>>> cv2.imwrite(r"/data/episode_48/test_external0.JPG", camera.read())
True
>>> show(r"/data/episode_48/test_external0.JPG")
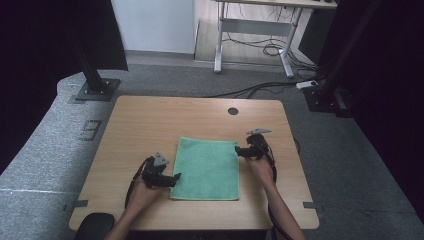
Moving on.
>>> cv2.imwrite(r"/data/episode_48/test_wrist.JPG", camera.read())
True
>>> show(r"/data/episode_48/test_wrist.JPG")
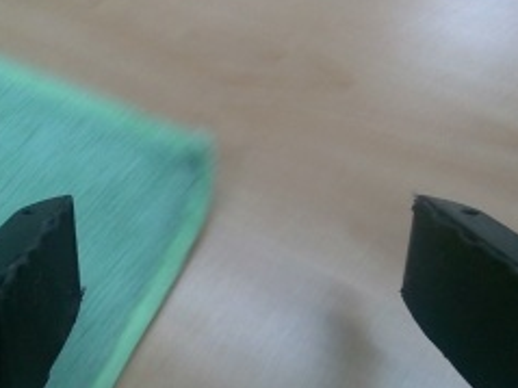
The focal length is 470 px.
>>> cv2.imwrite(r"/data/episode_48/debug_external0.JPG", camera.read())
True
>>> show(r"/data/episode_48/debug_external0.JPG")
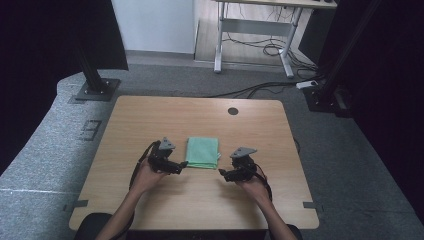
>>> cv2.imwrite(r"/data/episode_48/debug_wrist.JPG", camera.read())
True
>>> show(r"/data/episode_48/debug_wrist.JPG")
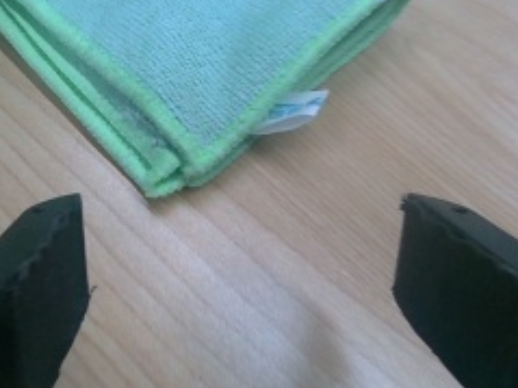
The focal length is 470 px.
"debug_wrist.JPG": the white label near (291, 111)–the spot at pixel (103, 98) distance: 6.1 cm
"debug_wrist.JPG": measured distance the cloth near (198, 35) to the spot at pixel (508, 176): 11.4 cm
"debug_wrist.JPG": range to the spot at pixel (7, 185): 14.4 cm
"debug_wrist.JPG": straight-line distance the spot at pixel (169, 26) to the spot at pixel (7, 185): 7.5 cm
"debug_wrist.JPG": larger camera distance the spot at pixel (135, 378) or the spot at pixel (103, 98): The spot at pixel (103, 98)
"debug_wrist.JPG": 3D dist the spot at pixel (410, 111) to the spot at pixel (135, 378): 13.0 cm
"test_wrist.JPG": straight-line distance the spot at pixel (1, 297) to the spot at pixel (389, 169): 12.0 cm
